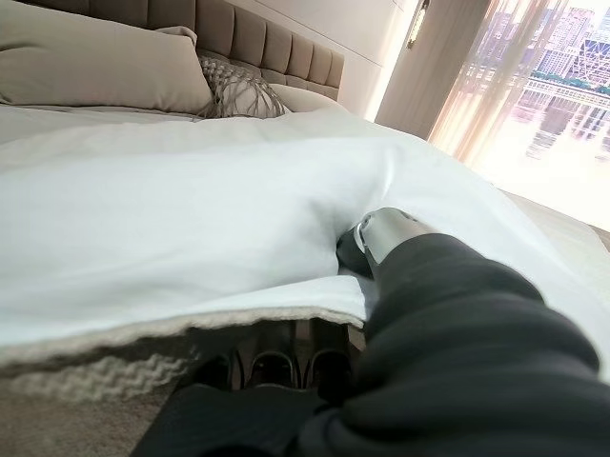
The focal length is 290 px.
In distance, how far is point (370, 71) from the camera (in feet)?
7.770

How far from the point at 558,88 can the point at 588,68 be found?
0.201 m

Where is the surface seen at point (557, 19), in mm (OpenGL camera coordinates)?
(1900, 1551, -2164)

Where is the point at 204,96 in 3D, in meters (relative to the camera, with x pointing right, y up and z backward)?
(-0.328, 0.464, -1.027)

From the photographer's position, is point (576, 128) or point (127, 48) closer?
point (127, 48)

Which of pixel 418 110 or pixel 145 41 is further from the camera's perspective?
pixel 418 110

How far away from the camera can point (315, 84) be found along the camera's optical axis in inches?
71.12

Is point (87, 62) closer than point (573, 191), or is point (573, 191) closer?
point (87, 62)

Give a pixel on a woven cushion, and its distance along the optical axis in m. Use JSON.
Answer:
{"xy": [237, 95], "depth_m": 1.077}

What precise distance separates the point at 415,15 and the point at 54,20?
2461mm

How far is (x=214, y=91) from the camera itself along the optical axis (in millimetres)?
1063

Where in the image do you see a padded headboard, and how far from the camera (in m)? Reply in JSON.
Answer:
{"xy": [267, 42], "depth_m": 1.448}

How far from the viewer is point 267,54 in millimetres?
1480

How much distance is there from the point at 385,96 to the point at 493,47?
904 millimetres

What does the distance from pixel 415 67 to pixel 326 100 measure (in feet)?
4.930

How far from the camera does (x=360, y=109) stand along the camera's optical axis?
258.3 centimetres

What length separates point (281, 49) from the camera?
4.990 ft

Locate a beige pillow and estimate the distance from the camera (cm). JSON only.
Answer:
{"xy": [95, 68], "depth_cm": 78.3}

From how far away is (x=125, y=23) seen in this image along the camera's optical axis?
1.010 metres

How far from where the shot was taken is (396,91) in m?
2.690
